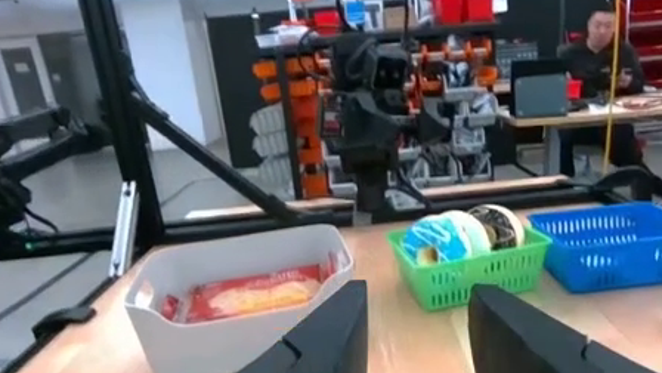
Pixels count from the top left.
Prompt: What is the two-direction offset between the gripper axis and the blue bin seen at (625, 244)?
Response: Right by 23.9 centimeters, down by 13.3 centimeters

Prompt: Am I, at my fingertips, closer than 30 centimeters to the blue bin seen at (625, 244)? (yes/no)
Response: No

